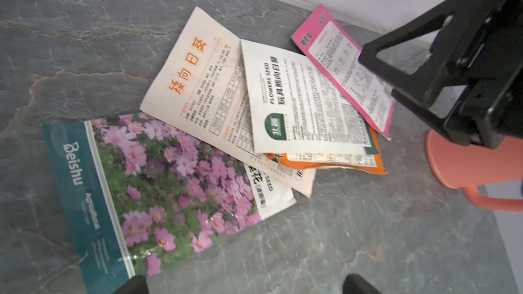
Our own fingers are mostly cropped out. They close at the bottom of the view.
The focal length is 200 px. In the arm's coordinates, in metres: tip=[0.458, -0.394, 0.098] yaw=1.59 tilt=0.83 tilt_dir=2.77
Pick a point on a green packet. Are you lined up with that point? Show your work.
Green packet: pixel (157, 194)
Where the gripper would land if it went straight down: (205, 266)
Offset right in the picture ≈ -0.041 m
Offset up in the picture ≈ 0.050 m
Picture right, in the arm's axes = (cos(yaw), sin(yaw)) = (cos(1.59), sin(1.59)) = (-0.019, 1.000)
Picture up, in the arm's axes = (-sin(yaw), cos(yaw)) = (-1.000, -0.019)
Move = offset right · picture right + offset up · picture up = -0.041 · (-0.019, 1.000) + 0.050 · (-1.000, -0.019) = (-0.049, -0.042) m
Goal = tip + move = (0.458, -0.394) + (-0.049, -0.042) = (0.409, -0.436) m
Length of the move = √((-0.049)² + (-0.042)²) = 0.065 m
Lined up (within 0.02 m)? 0.065 ≥ 0.02, so no
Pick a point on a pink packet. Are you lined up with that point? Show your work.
Pink packet: pixel (325, 43)
Where the gripper would land if it went straight down: (205, 266)
Offset right in the picture ≈ 0.141 m
Offset up in the picture ≈ 0.244 m
Picture right, in the arm's axes = (cos(yaw), sin(yaw)) = (cos(1.59), sin(1.59)) = (-0.019, 1.000)
Picture up, in the arm's axes = (-sin(yaw), cos(yaw)) = (-1.000, -0.019)
Move = offset right · picture right + offset up · picture up = 0.141 · (-0.019, 1.000) + 0.244 · (-1.000, -0.019) = (-0.247, 0.136) m
Goal = tip + move = (0.458, -0.394) + (-0.247, 0.136) = (0.211, -0.258) m
Length of the move = √((-0.247)² + 0.136²) = 0.282 m
Lined up (within 0.02 m)? 0.282 ≥ 0.02, so no
